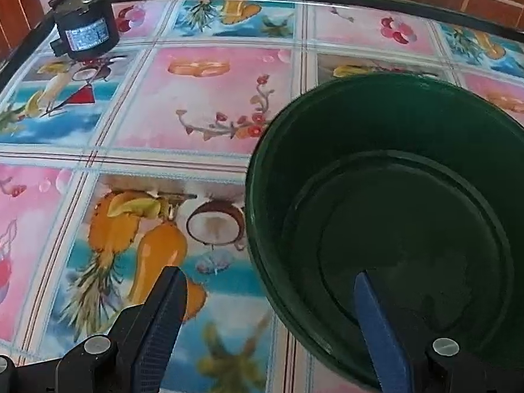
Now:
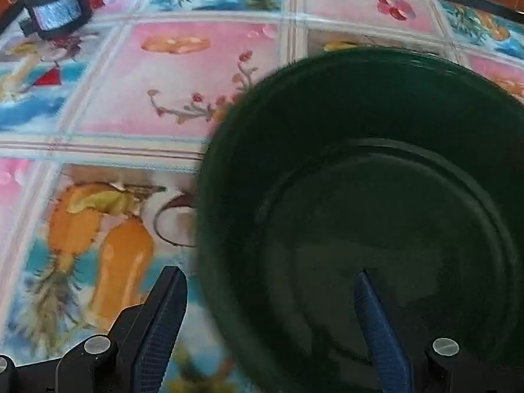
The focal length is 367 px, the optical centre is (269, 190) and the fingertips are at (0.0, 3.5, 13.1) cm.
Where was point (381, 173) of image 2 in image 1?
[392, 181]
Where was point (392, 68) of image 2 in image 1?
[400, 89]
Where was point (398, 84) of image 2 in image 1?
[406, 103]
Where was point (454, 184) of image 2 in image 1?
[456, 190]
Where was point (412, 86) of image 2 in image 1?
[418, 105]
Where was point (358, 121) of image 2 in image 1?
[372, 136]
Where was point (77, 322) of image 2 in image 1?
[118, 310]
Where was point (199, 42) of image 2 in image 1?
[220, 66]
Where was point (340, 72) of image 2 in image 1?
[356, 93]
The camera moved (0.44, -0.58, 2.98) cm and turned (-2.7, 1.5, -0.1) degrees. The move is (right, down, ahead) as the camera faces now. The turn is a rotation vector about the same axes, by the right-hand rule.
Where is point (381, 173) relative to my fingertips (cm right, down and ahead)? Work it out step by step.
In image 1: (392, 181)
Lens distortion: small
Corrected for the turn = (392, 181) rotated by (2.7, -1.5, 0.1) degrees = (382, 164)
Disparity in y = 164 - 173 = -9 px, too small to triangulate
Depth by eye ≈ 18.8 cm
Right of the camera ≈ 5.9 cm
Down from the camera ≈ -0.9 cm
From the fingertips = (right, down, depth) - fingertips = (5.9, -0.9, 18.8) - (0.0, 3.5, 13.1) = (5.9, -4.4, 5.7) cm
If I closed now, would that point be between the fingertips? no
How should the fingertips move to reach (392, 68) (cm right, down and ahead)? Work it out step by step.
In image 1: (400, 89)
Lens distortion: too large to triangulate
Depth by eye ≈ 16.4 cm
Right of the camera ≈ 6.0 cm
Down from the camera ≈ -5.9 cm
From the fingertips = (right, down, depth) - fingertips = (6.0, -5.9, 16.4) - (0.0, 3.5, 13.1) = (6.0, -9.4, 3.3) cm
If I closed now, would that point be between the fingertips? no
